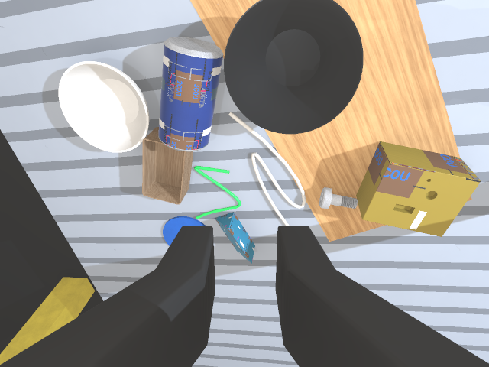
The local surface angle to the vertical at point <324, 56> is 38 deg.
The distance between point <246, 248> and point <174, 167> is 17.4 cm.
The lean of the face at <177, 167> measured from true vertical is 90 deg.
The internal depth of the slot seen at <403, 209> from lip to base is 0.7 cm.
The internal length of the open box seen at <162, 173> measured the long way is 9.4 cm.
